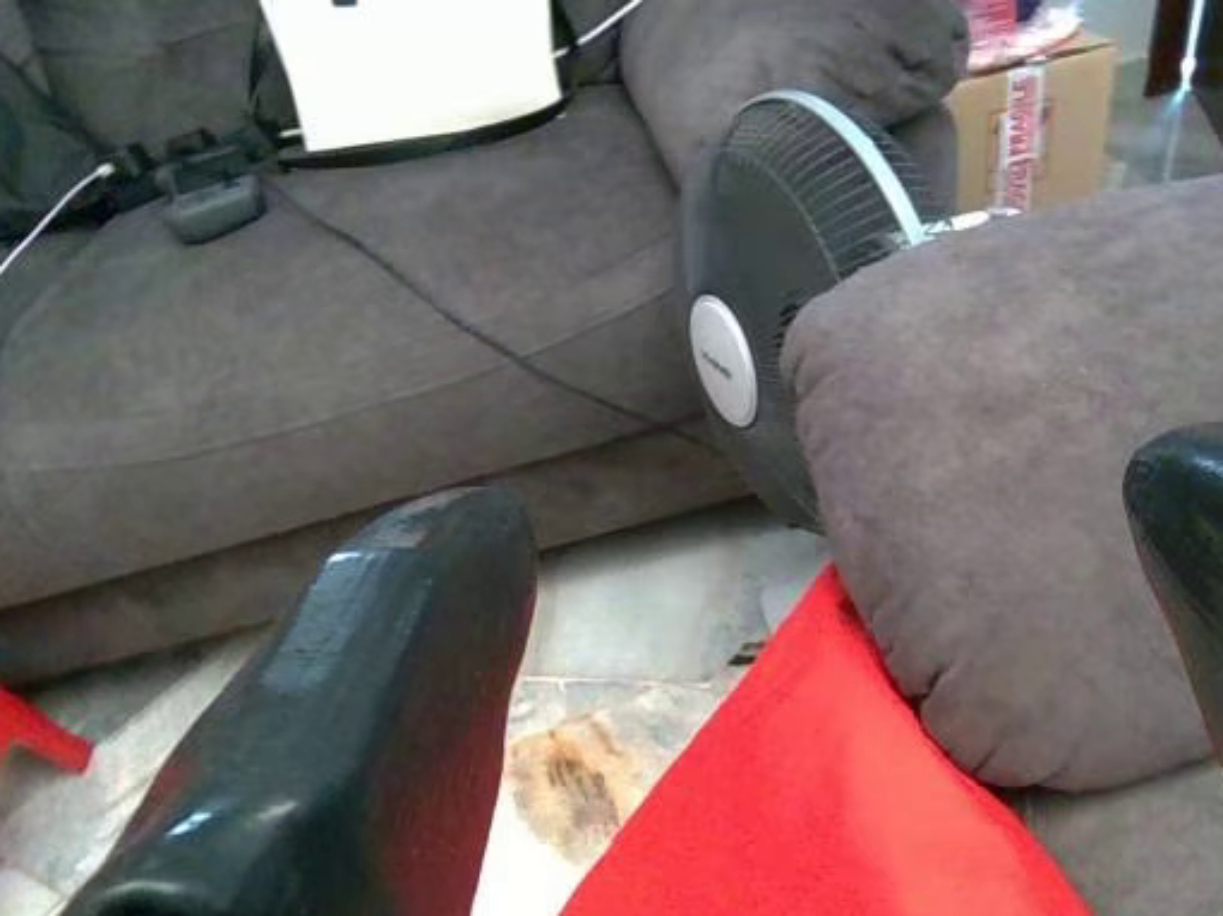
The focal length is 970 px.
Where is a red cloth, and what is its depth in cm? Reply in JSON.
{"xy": [816, 888], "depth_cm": 39.2}
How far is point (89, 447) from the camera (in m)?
0.881
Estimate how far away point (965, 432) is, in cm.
40.0
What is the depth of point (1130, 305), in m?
0.412
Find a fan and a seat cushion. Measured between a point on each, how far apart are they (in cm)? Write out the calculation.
Fan: pixel (804, 193), depth ≈ 64.8 cm
Seat cushion: pixel (437, 322), depth ≈ 88.7 cm
Gap across the image ≈ 31.9 cm
Depth gap = 88.7 - 64.8 = 23.9 cm
Total distance = √(gap across the image² + depth gap²) = √(31.9² + 23.9²) = 39.9 cm
